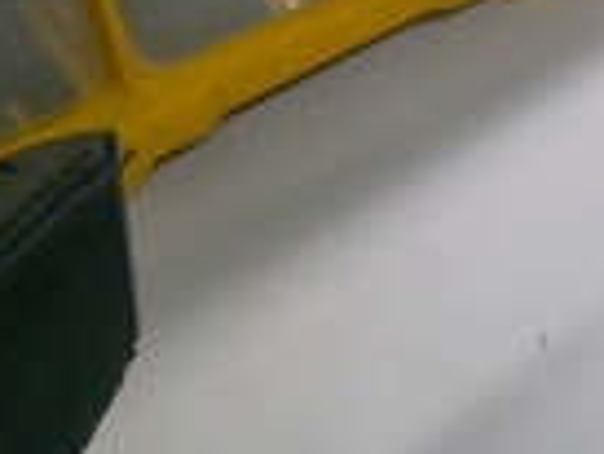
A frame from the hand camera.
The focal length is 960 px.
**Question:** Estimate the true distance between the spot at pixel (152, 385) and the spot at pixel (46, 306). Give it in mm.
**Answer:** 153 millimetres

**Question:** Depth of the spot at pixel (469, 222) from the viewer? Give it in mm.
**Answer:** 254 millimetres

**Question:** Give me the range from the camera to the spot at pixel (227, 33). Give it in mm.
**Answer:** 272 millimetres

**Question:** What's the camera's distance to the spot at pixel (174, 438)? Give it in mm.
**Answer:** 223 millimetres

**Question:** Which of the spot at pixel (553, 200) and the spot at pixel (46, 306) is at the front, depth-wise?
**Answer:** the spot at pixel (46, 306)

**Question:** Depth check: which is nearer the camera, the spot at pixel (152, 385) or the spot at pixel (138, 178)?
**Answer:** the spot at pixel (152, 385)

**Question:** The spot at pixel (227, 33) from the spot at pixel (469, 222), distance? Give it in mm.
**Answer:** 86 millimetres

